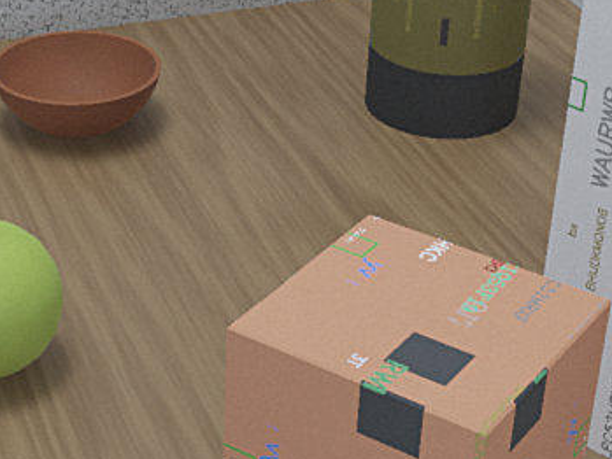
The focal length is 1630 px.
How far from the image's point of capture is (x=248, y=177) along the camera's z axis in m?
0.879

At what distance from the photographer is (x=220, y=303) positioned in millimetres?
774

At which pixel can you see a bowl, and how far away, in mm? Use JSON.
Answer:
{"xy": [76, 77], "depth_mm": 950}

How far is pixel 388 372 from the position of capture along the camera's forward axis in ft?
1.294

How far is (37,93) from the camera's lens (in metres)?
0.938

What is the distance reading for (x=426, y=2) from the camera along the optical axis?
34.94 inches

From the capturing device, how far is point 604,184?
63.9 centimetres

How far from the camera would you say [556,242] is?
0.667 m
